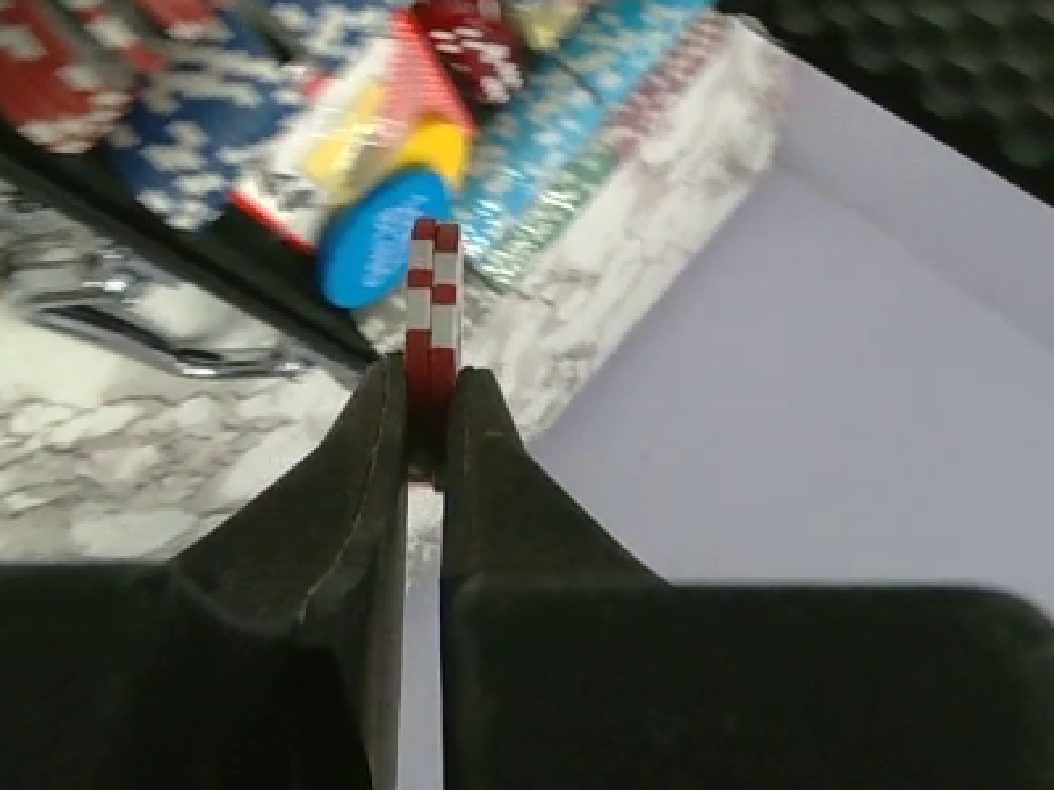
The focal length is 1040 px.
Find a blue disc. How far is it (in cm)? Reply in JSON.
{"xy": [362, 251], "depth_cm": 30.0}
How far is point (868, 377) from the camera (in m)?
0.798
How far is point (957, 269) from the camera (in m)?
0.775
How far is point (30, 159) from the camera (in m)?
0.182
